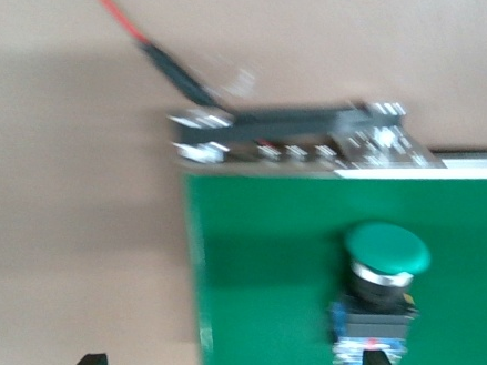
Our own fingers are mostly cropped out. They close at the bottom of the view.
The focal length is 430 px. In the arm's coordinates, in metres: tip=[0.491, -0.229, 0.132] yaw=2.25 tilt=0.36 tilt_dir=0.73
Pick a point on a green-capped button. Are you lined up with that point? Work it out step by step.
Green-capped button: pixel (391, 250)
Where the gripper would land: (242, 251)
Offset right in the image ≈ 0.076 m
Offset up in the image ≈ 0.007 m
Image right, in the arm's axes = (cos(yaw), sin(yaw)) = (cos(2.25), sin(2.25)) = (-0.628, 0.778)
Image up, in the arm's axes = (-sin(yaw), cos(yaw)) = (-0.778, -0.628)
Move = offset right · image right + offset up · image up = 0.076 · (-0.628, 0.778) + 0.007 · (-0.778, -0.628) = (-0.053, 0.055) m
Goal = tip + move = (0.491, -0.229) + (-0.053, 0.055) = (0.438, -0.174) m
Distance to move = √((-0.053)² + 0.055²) = 0.076 m
Lined up (within 0.02 m)? 0.076 ≥ 0.02, so no
